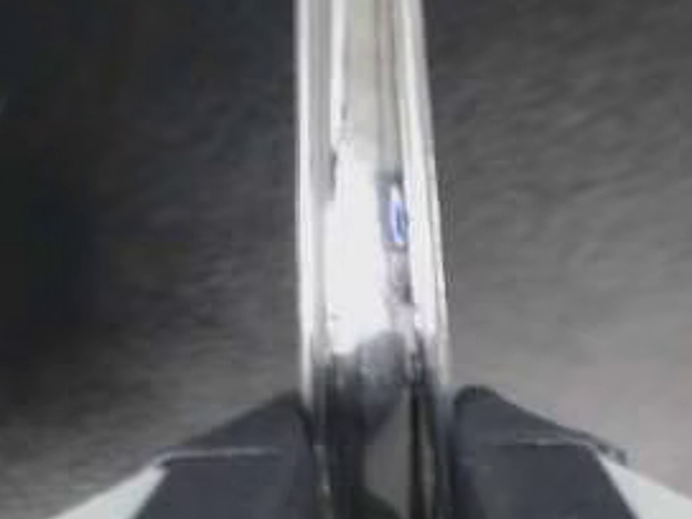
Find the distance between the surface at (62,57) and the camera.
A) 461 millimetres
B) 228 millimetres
B
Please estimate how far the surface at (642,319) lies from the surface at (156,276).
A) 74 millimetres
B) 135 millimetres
A
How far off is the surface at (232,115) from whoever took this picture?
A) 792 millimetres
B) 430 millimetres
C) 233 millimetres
C
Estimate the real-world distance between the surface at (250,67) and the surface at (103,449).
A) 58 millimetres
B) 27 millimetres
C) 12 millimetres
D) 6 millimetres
A
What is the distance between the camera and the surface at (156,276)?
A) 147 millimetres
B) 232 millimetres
B
